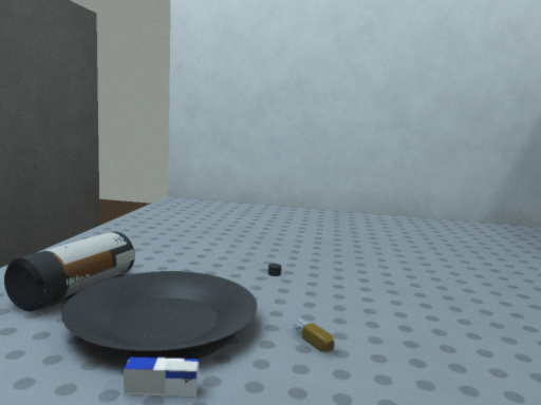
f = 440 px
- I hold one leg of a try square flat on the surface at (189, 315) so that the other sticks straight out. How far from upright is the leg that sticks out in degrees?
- 0°
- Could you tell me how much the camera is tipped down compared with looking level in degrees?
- 10°
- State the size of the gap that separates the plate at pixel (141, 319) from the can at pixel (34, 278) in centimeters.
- 1.5 cm
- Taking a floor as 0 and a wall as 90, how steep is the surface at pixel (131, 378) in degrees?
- 90°
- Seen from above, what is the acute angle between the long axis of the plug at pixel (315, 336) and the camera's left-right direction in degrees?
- 57°
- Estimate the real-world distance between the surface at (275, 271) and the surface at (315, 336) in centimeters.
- 18.1 cm
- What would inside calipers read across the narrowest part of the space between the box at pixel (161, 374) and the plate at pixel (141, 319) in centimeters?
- 1.0 cm
